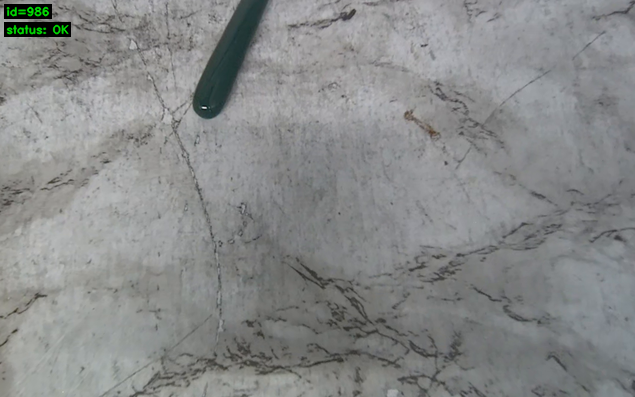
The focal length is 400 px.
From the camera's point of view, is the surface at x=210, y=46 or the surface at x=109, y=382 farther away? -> surface at x=210, y=46
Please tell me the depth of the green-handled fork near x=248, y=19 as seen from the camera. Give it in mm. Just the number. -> 194
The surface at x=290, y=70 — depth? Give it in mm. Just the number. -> 199
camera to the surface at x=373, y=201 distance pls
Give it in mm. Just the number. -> 188
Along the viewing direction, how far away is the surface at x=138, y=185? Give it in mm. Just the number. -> 176
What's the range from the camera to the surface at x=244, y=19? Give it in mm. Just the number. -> 193
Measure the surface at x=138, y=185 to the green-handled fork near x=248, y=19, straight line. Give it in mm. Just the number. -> 91
